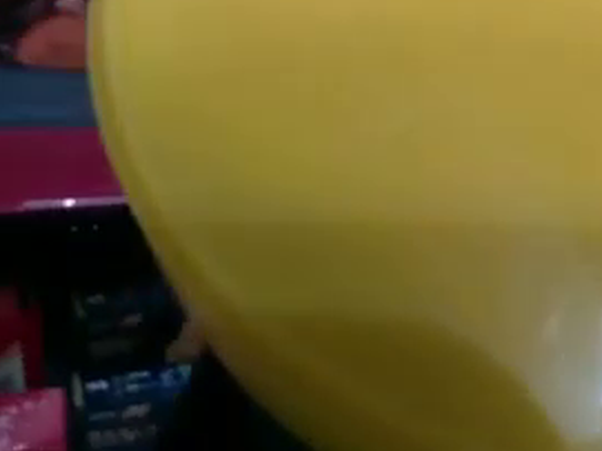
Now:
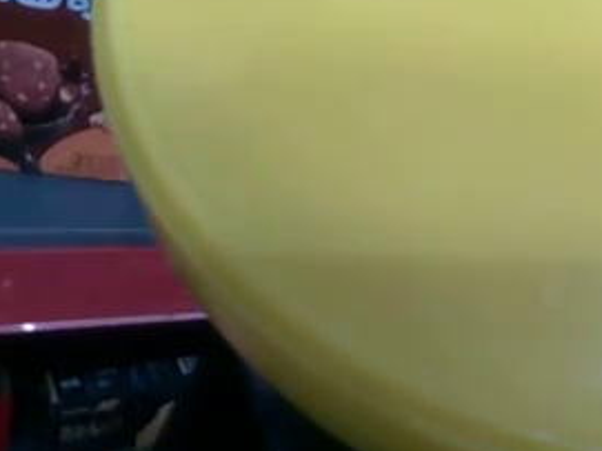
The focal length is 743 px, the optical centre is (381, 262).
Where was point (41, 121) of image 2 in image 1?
[10, 8]
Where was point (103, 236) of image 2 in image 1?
[77, 117]
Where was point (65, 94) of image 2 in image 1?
out of view
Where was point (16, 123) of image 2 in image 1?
out of view
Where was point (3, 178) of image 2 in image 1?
out of view
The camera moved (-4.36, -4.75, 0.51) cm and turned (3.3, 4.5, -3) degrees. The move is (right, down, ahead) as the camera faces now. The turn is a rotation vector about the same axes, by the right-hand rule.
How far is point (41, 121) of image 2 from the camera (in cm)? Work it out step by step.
In image 1: (10, 8)
Lens distortion: small
Corrected for the turn = (10, 8) rotated by (-3.3, -4.5, 3) degrees = (-45, 24)
Disparity in y = 24 − 121 = -97 px
Pixels from centre = 24 − 262 = -238 px
Depth = (focal length × move down − pixels from centre × move ahead) ÷ disparity = (743 × (-4.75) − (-238) × 0.51) ÷ (-97) = (-3529.25 − (-121.38)) ÷ (-97) = -3407.87 ÷ (-97) = 35.1 cm
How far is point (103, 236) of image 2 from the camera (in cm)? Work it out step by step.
In image 1: (77, 117)
Lens distortion: small
Corrected for the turn = (77, 117) rotated by (-3.3, -4.5, 3) degrees = (17, 139)
Disparity in y = 139 − 236 = -97 px
Pixels from centre = 139 − 262 = -123 px
Depth = (focal length × move down − pixels from centre × move ahead) ÷ disparity = (743 × (-4.75) − (-123) × 0.51) ÷ (-97) = (-3529.25 − (-62.73)) ÷ (-97) = -3466.52 ÷ (-97) = 35.7 cm
